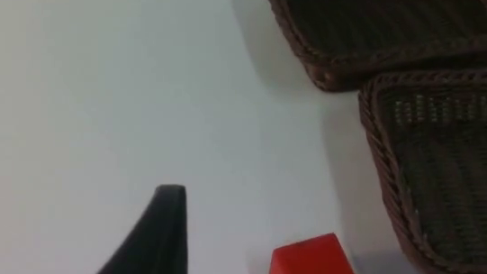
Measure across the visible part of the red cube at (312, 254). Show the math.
True span ≈ 5.2 cm
Endpoints: (272, 254), (346, 254)
Apparent span = 346 - 272 = 74 px
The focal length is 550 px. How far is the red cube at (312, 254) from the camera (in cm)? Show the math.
Depth = focal length × true span / apparent span = 550 × 5.2 / 74 = 38.6 cm
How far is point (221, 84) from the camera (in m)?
0.567
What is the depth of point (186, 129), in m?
0.527
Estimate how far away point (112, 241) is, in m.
0.450
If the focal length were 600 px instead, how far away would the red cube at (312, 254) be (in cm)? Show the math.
Depth = focal length × true span / apparent span = 600 × 5.2 / 74 = 42.2 cm
